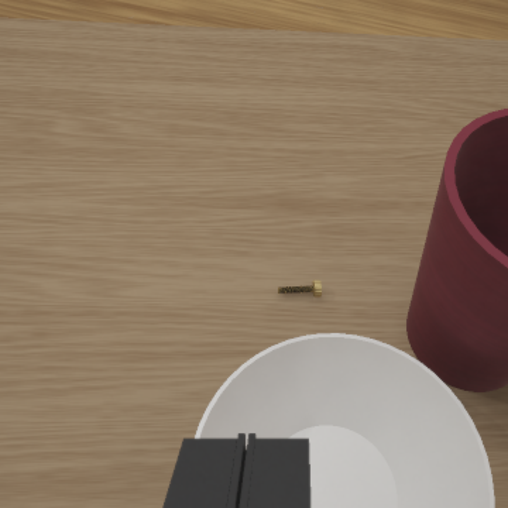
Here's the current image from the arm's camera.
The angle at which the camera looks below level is 56°.
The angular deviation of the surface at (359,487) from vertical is 90°.
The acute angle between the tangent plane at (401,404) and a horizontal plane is 54°.
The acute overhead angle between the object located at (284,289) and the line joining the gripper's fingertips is 6°.
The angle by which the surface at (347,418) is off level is 52°.
